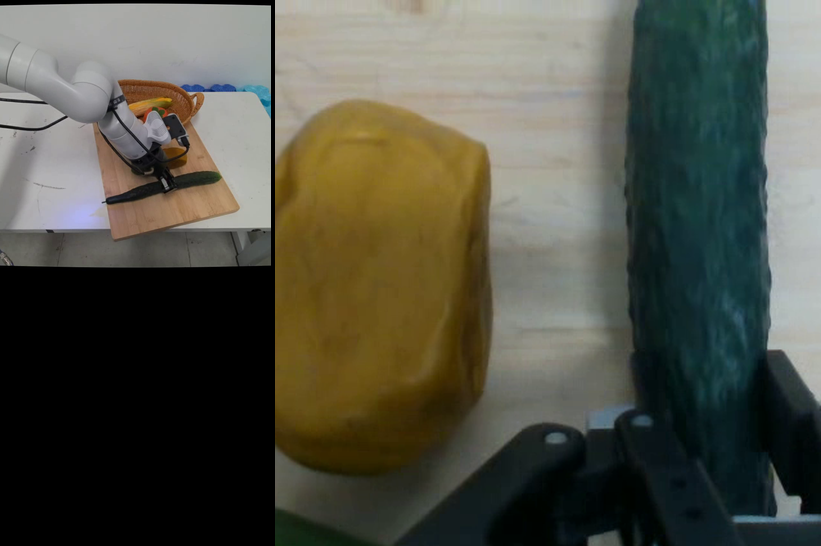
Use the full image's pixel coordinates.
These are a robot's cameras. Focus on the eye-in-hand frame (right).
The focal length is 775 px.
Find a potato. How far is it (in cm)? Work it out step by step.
Position in the image: (365, 288)
Opposite edges: (353, 474), (390, 105)
Size in pixels = sqrt((390 - 353)^2 + (474 - 105)^2) = 371 px
Real size: about 9.2 cm
Distance from the camera = focal length * real size / size in pixels = 775 * 9.2 / 371 = 19.2 cm
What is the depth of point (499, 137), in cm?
23.6
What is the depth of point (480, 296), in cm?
19.9
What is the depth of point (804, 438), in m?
0.153
